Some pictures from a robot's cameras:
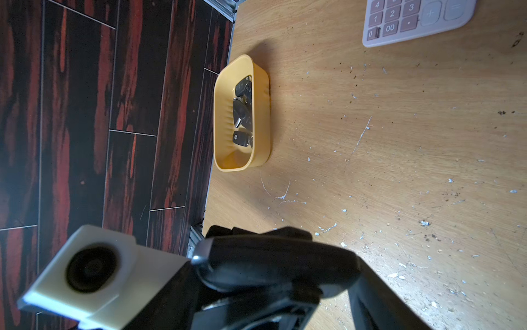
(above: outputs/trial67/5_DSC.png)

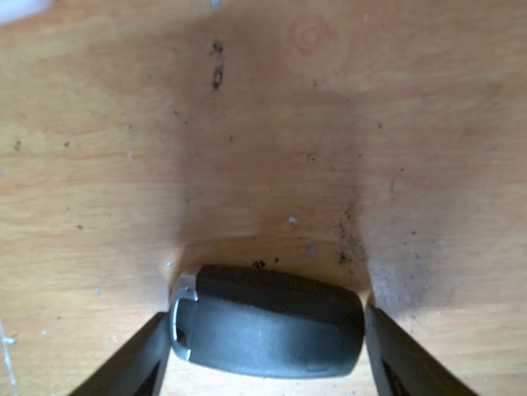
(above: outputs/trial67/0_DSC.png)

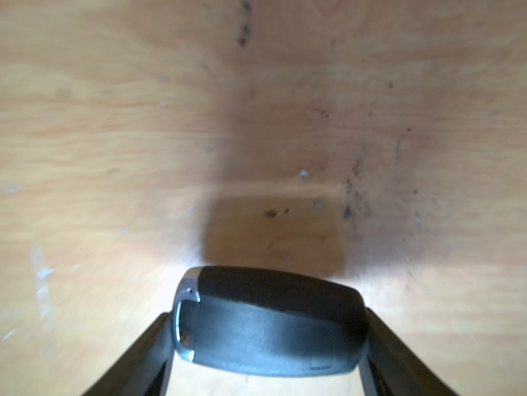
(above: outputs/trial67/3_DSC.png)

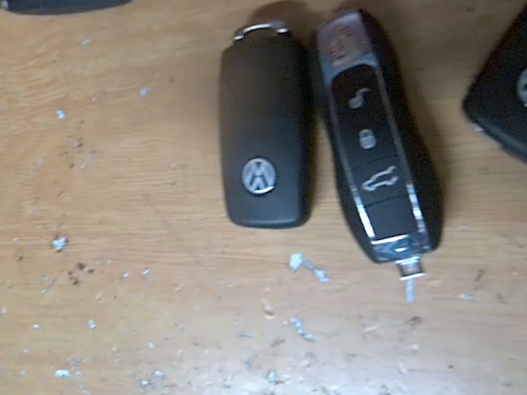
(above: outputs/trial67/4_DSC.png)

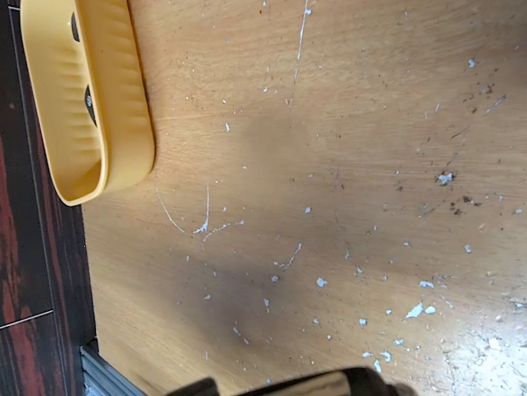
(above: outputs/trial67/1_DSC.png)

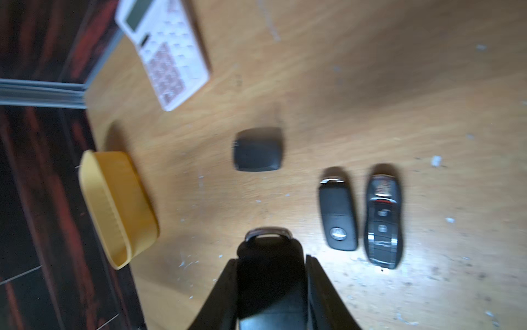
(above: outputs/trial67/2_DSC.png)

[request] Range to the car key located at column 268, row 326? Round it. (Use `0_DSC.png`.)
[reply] 8 cm.
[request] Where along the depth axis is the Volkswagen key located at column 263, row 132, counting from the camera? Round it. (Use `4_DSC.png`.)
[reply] 17 cm.
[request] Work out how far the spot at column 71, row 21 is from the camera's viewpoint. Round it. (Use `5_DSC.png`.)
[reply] 39 cm.
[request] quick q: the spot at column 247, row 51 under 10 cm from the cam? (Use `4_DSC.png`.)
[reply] No.
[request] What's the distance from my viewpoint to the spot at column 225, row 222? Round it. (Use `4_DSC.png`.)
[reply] 20 cm.
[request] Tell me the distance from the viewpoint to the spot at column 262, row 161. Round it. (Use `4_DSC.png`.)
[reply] 17 cm.
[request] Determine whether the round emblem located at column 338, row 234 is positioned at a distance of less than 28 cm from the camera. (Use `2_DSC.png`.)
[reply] Yes.
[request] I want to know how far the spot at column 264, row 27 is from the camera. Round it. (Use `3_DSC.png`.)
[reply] 8 cm.
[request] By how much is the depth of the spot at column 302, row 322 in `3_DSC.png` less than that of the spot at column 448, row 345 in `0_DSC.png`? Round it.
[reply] 2 cm.
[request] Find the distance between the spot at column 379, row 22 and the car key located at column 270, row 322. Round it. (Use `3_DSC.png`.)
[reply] 11 cm.
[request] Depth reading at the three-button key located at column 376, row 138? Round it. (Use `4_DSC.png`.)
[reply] 15 cm.
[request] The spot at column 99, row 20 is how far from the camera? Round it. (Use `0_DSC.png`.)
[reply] 7 cm.
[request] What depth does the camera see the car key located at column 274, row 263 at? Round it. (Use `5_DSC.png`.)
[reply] 8 cm.
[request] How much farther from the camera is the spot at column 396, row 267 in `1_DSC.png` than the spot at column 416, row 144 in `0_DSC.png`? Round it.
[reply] 16 cm.
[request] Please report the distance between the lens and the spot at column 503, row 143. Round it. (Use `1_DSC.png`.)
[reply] 19 cm.
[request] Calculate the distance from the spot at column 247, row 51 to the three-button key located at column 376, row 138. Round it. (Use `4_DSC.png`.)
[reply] 5 cm.
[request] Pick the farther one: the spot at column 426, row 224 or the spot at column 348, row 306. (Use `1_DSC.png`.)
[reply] The spot at column 348, row 306.
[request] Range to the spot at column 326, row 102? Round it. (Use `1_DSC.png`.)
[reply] 26 cm.
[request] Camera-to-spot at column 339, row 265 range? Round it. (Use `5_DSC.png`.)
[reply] 8 cm.
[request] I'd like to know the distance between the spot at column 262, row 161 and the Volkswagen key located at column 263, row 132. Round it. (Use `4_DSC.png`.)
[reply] 1 cm.
